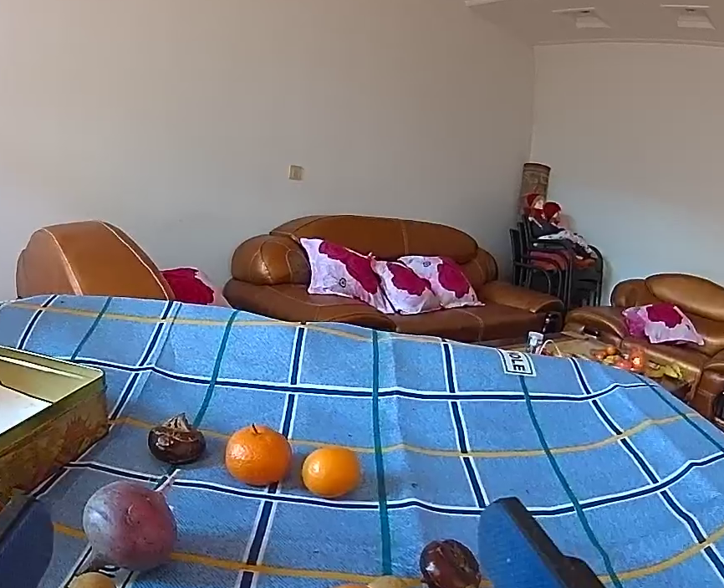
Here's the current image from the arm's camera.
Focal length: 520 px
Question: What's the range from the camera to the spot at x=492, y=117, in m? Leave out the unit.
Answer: 4.15

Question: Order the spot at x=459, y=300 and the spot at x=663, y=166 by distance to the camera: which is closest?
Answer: spot at x=459, y=300

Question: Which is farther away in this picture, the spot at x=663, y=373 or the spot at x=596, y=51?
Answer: spot at x=596, y=51

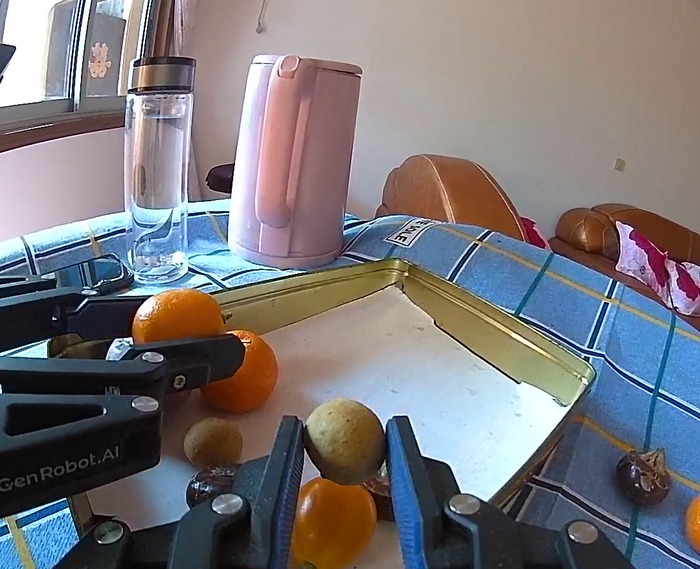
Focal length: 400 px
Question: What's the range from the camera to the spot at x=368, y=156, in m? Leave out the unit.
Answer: 2.39

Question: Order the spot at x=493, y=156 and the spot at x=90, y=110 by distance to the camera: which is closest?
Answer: spot at x=90, y=110

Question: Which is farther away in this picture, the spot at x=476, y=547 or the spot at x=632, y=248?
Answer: spot at x=632, y=248

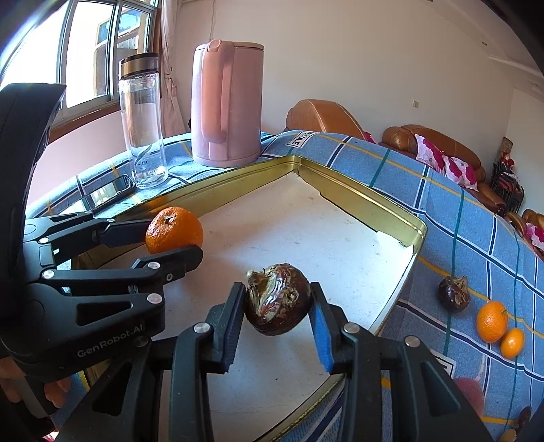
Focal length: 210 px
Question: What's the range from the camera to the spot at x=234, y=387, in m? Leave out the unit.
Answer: 0.10

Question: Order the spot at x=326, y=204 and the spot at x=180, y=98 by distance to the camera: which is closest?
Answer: spot at x=326, y=204

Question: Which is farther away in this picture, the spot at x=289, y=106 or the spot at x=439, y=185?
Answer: spot at x=289, y=106

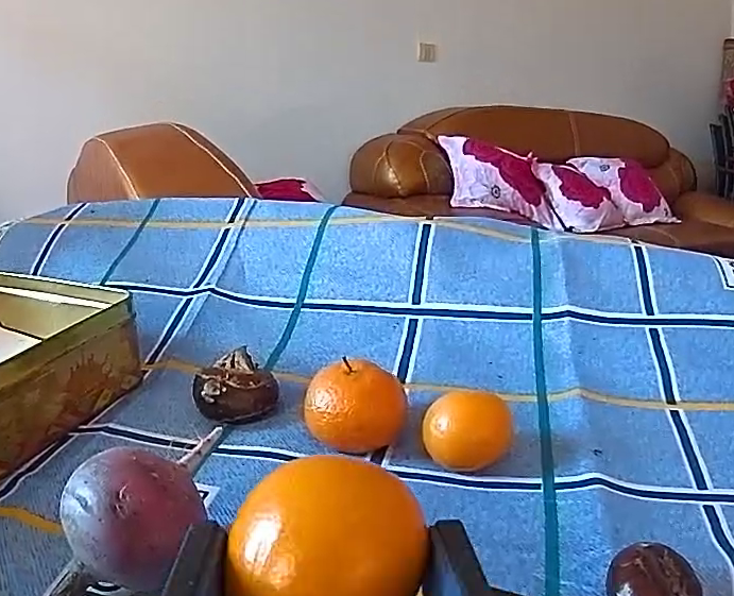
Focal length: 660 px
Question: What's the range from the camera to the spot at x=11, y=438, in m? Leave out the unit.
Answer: 0.26

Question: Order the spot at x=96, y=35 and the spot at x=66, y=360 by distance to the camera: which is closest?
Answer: spot at x=66, y=360

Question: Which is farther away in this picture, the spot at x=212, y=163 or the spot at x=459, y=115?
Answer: spot at x=459, y=115

